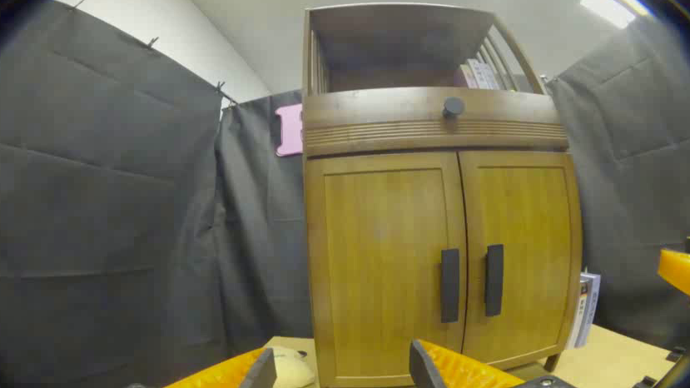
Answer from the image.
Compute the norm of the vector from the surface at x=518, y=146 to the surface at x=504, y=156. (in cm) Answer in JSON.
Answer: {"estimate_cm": 3.7}
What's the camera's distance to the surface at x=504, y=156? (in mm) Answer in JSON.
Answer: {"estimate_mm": 327}
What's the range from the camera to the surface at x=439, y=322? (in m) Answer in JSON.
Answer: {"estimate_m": 0.300}
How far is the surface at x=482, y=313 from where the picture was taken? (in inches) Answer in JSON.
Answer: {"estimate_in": 11.6}
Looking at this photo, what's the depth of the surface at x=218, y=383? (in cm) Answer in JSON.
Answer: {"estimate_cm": 7.3}
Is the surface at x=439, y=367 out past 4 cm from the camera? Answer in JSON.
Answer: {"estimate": true}
